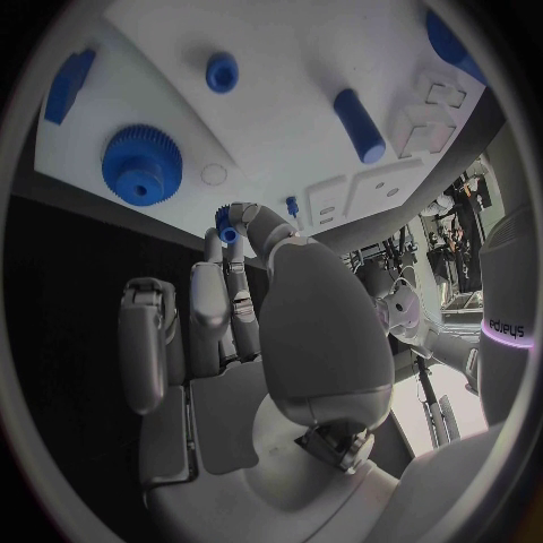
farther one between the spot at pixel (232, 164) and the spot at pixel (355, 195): spot at pixel (355, 195)
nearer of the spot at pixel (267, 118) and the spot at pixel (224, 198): spot at pixel (267, 118)
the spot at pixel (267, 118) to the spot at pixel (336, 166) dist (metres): 0.099
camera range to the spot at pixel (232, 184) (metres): 0.134
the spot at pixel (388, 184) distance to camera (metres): 0.166
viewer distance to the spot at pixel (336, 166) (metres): 0.138
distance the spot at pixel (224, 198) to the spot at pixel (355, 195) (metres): 0.175
